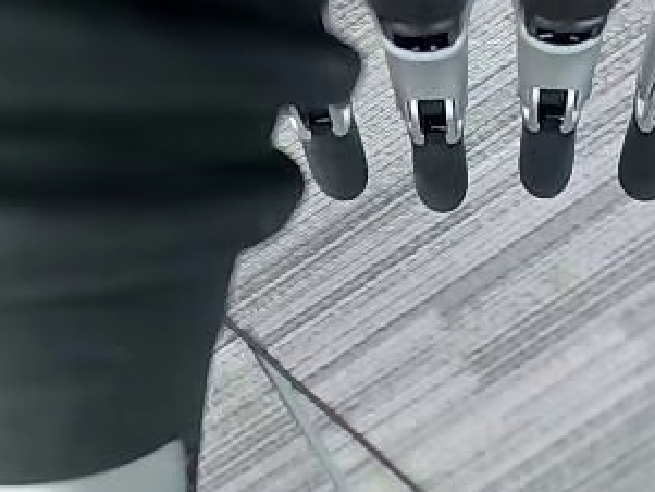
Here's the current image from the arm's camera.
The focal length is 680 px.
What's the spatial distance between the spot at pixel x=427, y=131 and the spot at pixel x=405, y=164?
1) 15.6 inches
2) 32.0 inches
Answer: 1
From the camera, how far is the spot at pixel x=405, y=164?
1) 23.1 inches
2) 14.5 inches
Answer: 1
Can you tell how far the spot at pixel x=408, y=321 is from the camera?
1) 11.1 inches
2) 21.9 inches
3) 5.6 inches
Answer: 2
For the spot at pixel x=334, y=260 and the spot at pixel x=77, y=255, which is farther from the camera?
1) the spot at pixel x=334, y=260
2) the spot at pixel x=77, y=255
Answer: 1
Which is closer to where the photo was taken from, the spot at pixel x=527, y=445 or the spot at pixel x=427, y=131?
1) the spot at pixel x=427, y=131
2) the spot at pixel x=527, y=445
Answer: 1
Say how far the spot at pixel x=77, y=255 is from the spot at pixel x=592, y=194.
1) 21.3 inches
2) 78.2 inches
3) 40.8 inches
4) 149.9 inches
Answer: 1
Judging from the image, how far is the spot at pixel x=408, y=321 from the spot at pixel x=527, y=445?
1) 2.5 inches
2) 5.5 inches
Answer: 2
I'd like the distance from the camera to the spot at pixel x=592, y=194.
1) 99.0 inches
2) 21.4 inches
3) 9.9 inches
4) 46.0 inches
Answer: 2
